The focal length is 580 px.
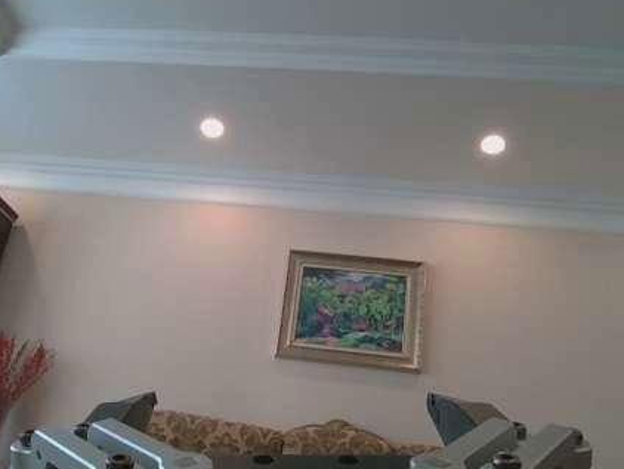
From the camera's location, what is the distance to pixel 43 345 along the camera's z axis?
10.462 ft

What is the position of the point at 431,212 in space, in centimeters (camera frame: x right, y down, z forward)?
(70.9, -12.9, 356.3)

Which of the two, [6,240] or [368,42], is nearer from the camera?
[368,42]

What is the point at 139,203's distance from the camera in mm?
3632

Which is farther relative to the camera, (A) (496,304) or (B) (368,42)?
(A) (496,304)

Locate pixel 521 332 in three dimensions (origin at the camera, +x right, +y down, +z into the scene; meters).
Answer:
(1.138, 0.536, 3.227)

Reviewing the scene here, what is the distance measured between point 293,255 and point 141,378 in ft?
3.653

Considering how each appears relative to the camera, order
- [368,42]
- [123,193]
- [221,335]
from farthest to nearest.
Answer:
[123,193]
[221,335]
[368,42]

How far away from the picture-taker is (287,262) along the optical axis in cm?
343.2

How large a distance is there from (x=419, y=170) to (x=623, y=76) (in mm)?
1126

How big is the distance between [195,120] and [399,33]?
119.7 cm

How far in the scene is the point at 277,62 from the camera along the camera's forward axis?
2.782 meters

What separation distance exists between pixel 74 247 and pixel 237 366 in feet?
4.219

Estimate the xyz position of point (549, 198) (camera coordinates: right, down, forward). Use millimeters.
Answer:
(1402, -206, 3572)

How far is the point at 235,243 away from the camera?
137.58 inches

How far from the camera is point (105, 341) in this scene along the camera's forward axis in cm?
321.0

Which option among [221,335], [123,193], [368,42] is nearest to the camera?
[368,42]

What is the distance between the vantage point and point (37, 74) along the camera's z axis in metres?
2.999

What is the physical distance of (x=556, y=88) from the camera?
9.121 ft

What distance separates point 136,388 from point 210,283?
0.788m

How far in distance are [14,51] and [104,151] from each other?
0.877 meters

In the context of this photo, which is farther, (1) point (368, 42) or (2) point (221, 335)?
(2) point (221, 335)

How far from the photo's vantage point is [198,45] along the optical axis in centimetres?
282.7
